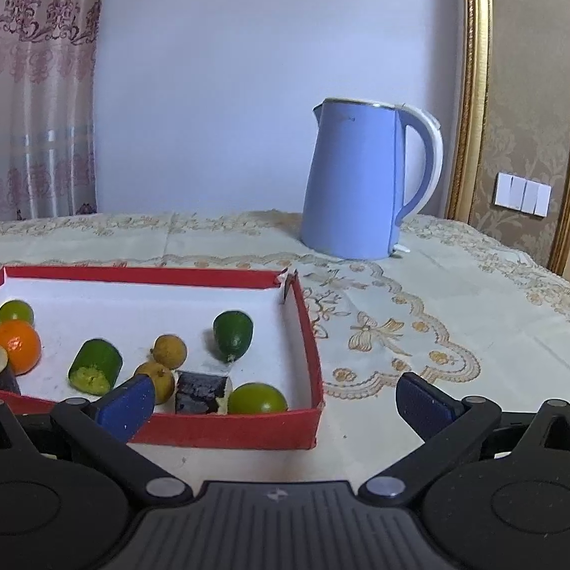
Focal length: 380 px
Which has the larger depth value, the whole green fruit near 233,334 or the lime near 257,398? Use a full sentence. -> Between the whole green fruit near 233,334 and the lime near 257,398, the object deeper in the scene is the whole green fruit.
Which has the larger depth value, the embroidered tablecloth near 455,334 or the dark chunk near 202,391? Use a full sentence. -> Between the embroidered tablecloth near 455,334 and the dark chunk near 202,391, the object deeper in the scene is the embroidered tablecloth.
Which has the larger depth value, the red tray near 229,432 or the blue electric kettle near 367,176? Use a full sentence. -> Between the red tray near 229,432 and the blue electric kettle near 367,176, the object deeper in the scene is the blue electric kettle.
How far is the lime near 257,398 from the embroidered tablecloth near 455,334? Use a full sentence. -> As the crow flies, the lime near 257,398 to the embroidered tablecloth near 455,334 is 23.8 centimetres.
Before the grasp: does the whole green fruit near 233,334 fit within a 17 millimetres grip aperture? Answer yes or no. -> no
